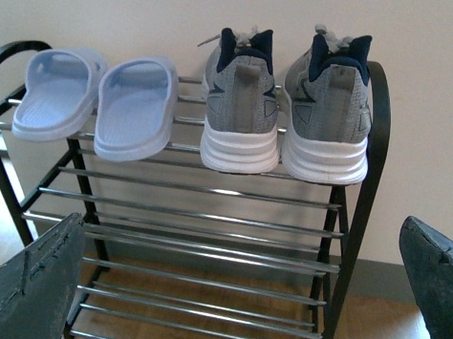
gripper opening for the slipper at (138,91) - 10 cm
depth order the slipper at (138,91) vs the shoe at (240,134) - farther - the slipper
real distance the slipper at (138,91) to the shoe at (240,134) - 19 cm
